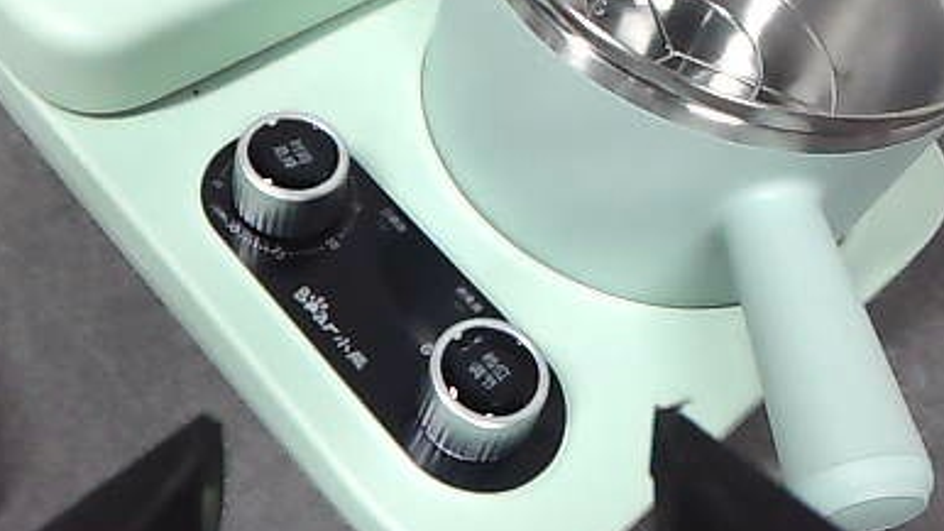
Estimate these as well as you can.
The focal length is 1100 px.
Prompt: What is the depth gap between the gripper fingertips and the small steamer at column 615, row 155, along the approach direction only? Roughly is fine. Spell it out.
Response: seventeen centimetres

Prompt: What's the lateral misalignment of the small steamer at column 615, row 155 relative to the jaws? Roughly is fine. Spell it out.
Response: five centimetres right

